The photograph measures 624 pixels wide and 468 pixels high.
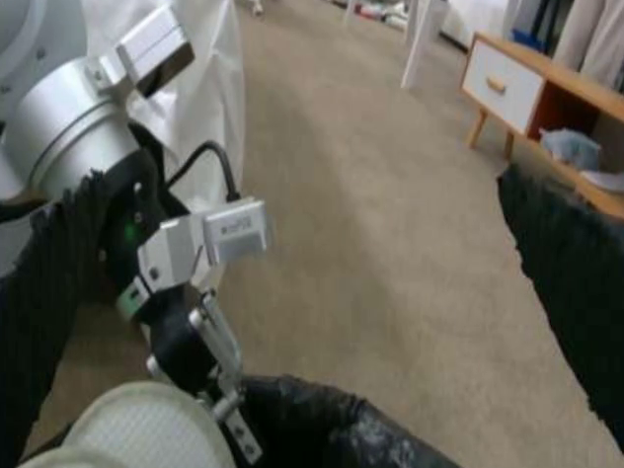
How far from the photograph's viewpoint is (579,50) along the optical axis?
257.6 centimetres

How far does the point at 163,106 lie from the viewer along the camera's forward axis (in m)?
0.587

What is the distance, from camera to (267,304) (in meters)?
1.051

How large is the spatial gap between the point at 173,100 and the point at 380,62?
9.282 ft

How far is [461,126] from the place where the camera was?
2.558m

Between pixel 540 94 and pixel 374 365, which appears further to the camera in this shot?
pixel 540 94

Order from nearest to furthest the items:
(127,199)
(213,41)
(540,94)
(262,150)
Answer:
1. (127,199)
2. (213,41)
3. (262,150)
4. (540,94)

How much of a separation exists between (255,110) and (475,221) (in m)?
0.879

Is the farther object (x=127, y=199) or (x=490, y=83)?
(x=490, y=83)

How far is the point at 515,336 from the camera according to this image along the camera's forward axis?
125.3cm

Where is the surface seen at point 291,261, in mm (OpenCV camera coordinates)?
(-54, 48, 1200)

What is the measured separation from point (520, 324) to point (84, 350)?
3.451ft

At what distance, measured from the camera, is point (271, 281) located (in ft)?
3.654

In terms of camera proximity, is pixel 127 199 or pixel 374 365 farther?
pixel 374 365

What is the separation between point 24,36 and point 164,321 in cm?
14.6

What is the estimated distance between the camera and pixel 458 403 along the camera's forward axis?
1013 mm

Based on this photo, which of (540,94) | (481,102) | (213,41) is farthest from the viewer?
(481,102)

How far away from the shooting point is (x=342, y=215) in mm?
1456

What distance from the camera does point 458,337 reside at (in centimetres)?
117.9

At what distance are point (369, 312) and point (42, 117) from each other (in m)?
0.940

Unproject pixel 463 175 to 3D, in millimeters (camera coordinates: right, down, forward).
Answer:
(613, -186, 2032)

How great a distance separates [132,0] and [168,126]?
0.130 meters

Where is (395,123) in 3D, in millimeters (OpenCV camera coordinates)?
(387, -396, 2309)
